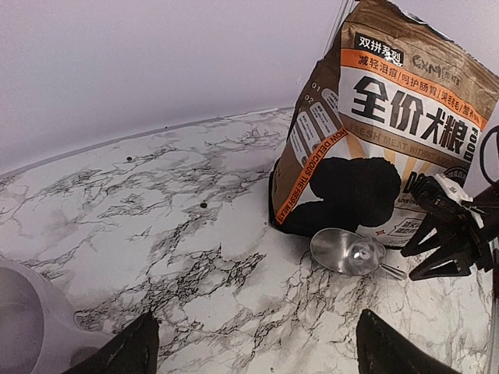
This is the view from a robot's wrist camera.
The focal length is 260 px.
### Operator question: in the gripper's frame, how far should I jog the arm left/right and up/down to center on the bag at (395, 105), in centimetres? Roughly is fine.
right: 14 cm / up: 7 cm

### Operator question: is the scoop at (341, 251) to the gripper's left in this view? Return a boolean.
false

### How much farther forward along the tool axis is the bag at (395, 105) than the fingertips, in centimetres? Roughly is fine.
19 cm

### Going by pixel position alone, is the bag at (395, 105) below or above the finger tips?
above

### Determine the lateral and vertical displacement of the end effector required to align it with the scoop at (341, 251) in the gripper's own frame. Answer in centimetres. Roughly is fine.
right: 11 cm / down: 12 cm

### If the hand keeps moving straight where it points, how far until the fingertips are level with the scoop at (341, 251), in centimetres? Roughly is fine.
20 cm

